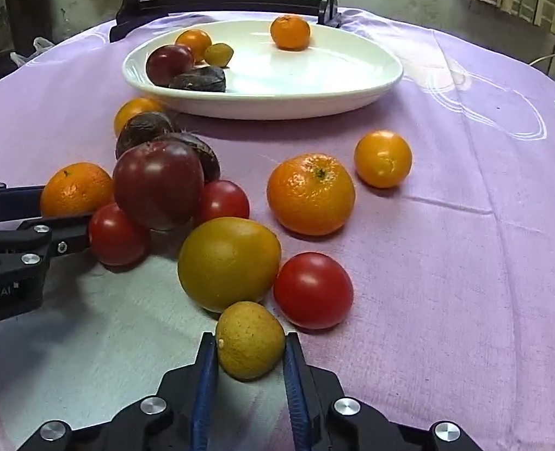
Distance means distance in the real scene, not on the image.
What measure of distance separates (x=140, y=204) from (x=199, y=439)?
0.09m

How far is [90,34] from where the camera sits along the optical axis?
0.47m

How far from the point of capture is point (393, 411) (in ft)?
0.35

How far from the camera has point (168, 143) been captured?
0.439ft

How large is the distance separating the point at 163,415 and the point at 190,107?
0.632 ft

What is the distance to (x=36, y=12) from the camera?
1.00m

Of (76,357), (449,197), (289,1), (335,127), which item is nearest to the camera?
(76,357)

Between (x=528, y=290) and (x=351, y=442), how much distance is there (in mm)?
146

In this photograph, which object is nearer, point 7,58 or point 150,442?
point 150,442

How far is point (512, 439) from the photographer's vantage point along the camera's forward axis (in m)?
0.09

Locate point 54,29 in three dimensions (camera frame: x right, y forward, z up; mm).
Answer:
(-1029, 1138, 982)

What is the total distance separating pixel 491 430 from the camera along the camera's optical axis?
0.10 metres

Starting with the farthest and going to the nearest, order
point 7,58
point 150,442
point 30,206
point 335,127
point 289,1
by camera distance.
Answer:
point 7,58 > point 289,1 > point 335,127 > point 30,206 > point 150,442

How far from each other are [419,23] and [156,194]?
109.7cm

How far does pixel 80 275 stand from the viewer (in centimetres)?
14.4

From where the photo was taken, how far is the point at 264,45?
1.174ft

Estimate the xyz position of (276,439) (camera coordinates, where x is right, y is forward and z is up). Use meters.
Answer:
(0.001, 0.101, -0.075)

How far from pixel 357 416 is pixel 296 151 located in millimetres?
173

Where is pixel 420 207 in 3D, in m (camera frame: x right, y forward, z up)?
(0.085, 0.185, 0.012)

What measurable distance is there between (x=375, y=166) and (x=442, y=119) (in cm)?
13.6

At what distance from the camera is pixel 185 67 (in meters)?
0.25

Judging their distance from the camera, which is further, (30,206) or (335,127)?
(335,127)

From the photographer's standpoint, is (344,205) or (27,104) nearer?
(344,205)
